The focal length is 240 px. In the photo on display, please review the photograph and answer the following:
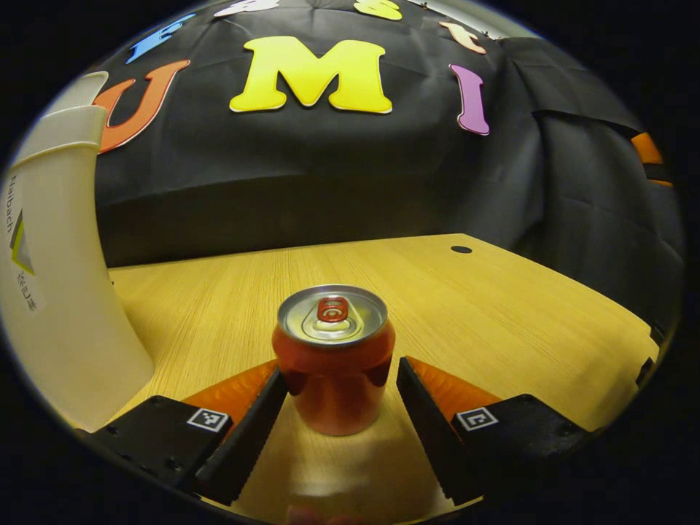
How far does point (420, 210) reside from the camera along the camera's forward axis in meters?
0.564

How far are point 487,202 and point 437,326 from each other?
55.6 cm

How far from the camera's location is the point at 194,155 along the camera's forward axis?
1.132ft

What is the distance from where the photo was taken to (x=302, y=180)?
1.468 ft

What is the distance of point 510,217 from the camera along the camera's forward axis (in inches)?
25.97

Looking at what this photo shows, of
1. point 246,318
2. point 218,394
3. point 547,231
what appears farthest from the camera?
point 547,231

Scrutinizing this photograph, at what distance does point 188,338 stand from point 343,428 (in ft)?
0.753

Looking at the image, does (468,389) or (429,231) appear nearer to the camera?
(468,389)

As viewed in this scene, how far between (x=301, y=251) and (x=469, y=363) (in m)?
0.418

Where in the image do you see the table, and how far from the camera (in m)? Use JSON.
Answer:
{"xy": [510, 307], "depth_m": 0.298}

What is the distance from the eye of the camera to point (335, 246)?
0.539 m

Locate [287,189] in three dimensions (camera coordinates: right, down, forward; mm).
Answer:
(-128, -170, 447)

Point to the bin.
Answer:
(47, 292)

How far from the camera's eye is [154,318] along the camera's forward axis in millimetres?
254

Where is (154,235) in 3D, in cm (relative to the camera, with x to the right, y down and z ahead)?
(-43.8, -7.4, 38.5)

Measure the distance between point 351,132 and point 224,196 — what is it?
30.4 centimetres

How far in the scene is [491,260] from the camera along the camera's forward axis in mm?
479

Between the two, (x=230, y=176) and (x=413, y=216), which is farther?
(x=413, y=216)

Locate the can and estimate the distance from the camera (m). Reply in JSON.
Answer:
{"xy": [334, 357], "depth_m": 0.094}

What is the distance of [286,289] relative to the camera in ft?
1.177
